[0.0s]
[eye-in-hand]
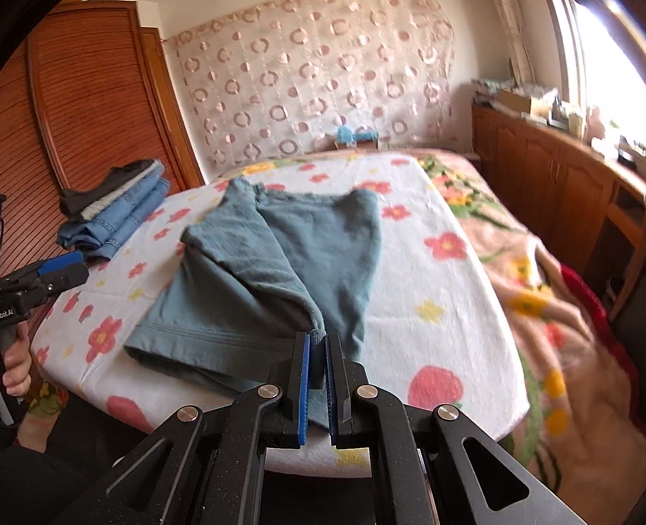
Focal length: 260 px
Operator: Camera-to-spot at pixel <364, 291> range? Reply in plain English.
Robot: The camera is 17.5 centimetres from the spot at pixel <364, 291>.
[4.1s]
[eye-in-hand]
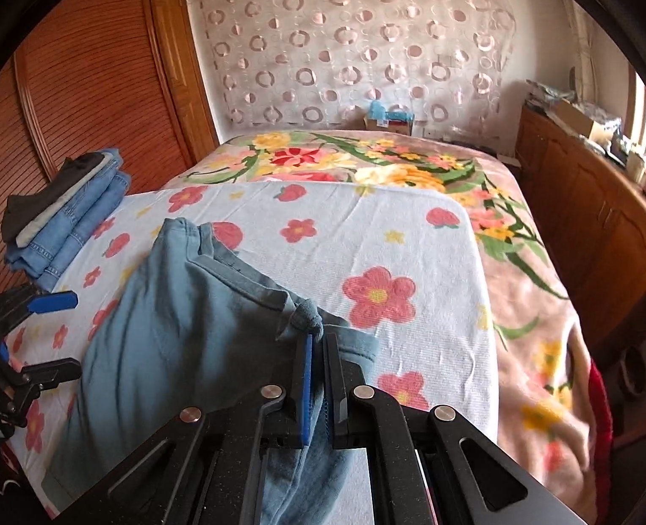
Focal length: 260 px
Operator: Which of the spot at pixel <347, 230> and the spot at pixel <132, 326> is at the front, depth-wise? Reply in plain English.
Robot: The spot at pixel <132, 326>, by the look of it.
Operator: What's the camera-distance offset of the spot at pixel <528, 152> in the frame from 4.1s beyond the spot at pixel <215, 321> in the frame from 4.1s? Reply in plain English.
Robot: My estimate is 90.2 centimetres.
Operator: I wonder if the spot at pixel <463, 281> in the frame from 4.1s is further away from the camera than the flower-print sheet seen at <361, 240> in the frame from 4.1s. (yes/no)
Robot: No.
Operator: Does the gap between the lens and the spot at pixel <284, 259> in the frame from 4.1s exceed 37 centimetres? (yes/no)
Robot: No.
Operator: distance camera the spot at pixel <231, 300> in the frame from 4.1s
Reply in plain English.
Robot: Depth: 15.7 centimetres.
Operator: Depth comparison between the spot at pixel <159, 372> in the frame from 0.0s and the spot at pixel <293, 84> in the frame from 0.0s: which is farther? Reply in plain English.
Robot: The spot at pixel <293, 84> in the frame from 0.0s, by depth.
